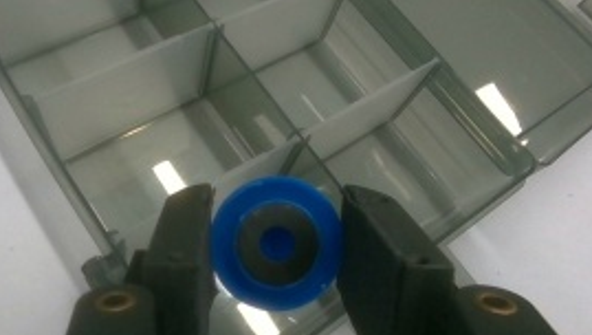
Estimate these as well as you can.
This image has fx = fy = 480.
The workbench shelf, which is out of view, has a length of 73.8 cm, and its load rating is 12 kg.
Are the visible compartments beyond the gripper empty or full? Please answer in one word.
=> Empty
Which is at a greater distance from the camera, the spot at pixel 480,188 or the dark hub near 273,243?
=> spot at pixel 480,188
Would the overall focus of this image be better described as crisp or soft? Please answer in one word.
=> Soft
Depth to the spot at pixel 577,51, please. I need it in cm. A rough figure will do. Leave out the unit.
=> 26
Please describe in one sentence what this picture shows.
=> A dark gripper holds a round blue object with a dark grey ring inside it above a transparent, divided plastic box on a white surface.
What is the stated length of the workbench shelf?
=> The stated length of the workbench shelf is 73.8 cm.
